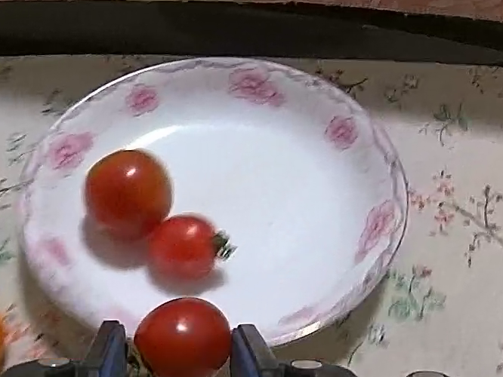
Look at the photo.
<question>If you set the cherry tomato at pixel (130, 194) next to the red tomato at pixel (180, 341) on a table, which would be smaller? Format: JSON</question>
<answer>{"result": "red tomato"}</answer>
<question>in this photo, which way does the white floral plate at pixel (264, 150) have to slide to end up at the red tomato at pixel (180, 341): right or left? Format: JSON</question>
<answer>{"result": "left"}</answer>
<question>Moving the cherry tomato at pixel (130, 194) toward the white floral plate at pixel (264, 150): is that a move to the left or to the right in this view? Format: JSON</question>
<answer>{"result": "right"}</answer>
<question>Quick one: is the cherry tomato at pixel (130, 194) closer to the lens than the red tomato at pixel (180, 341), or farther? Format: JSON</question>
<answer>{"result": "farther"}</answer>
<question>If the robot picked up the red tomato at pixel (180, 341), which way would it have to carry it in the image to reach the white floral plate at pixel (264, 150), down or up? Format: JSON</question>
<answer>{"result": "up"}</answer>
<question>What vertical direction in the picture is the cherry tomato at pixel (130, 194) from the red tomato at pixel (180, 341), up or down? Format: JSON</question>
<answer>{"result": "up"}</answer>
